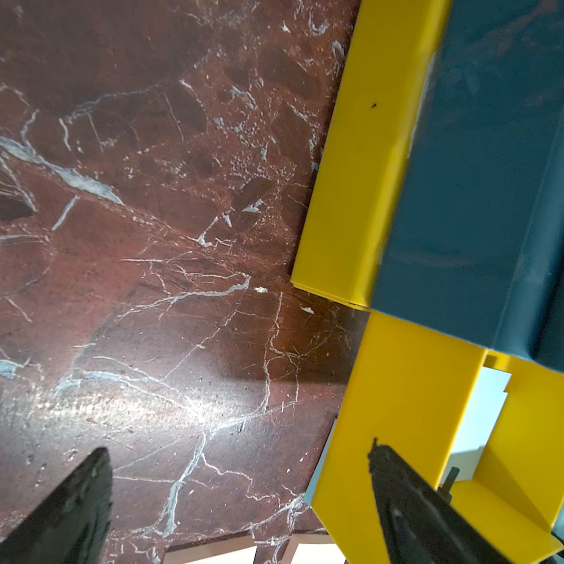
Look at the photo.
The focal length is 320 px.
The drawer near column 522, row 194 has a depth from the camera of 123mm.
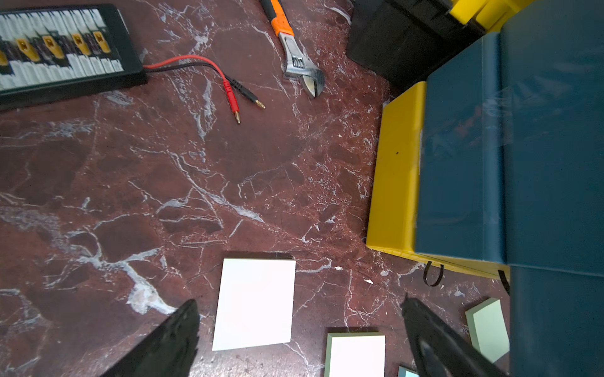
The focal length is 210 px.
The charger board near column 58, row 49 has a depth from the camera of 179mm.
